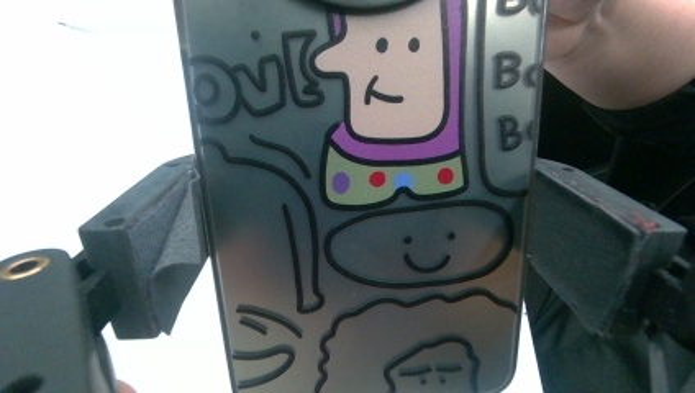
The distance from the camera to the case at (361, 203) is 7.7cm.
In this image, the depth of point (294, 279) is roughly 8.0cm.
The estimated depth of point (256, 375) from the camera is 8.7cm.
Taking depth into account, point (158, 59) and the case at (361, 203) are 29.7cm apart.
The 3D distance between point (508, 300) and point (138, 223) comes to 8.3cm.
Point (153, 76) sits 27.8cm from the camera.
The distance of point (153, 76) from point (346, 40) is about 26.7cm.
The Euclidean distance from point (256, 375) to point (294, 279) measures 2.8cm.
